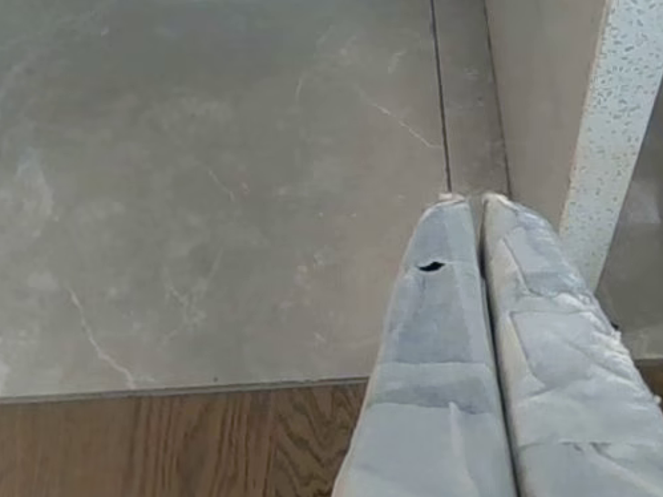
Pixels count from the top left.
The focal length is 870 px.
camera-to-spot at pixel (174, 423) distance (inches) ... 30
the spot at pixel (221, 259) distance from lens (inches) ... 34
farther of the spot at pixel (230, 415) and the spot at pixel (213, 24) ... spot at pixel (213, 24)
